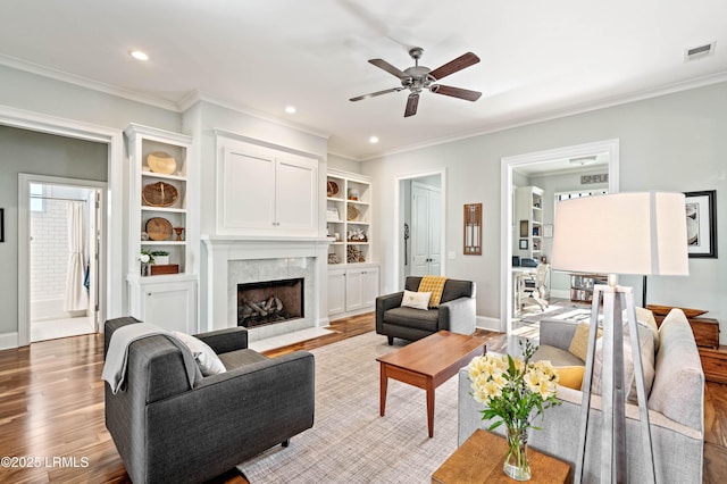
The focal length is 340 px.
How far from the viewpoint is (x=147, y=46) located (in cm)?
297

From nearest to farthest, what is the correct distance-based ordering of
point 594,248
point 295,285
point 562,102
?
1. point 594,248
2. point 562,102
3. point 295,285

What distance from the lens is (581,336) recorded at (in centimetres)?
251

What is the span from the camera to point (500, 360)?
53.2 inches

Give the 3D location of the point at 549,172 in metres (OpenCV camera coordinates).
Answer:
(4.33, -1.63, 7.98)

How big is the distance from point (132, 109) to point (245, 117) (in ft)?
4.08

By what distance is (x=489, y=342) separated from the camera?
4398 millimetres

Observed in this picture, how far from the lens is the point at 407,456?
2100 millimetres

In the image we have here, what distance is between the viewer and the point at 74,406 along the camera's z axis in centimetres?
271

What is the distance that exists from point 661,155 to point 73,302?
846 cm

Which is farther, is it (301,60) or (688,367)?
(301,60)

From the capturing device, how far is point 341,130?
16.9 ft

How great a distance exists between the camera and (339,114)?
14.8ft

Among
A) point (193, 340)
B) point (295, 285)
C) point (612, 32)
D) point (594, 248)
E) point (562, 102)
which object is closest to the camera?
point (594, 248)

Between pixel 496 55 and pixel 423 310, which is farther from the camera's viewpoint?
pixel 423 310

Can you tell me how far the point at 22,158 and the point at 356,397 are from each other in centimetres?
488

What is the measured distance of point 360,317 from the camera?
19.3ft

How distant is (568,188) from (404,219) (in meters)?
3.99

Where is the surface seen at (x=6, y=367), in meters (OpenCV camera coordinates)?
(-3.62, 1.27, 3.47)

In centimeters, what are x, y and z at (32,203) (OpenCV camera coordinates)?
(-535, -62, 554)

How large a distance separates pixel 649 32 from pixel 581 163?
15.5 ft

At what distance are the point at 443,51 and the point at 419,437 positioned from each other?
123 inches

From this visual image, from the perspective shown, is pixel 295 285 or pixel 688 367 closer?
pixel 688 367
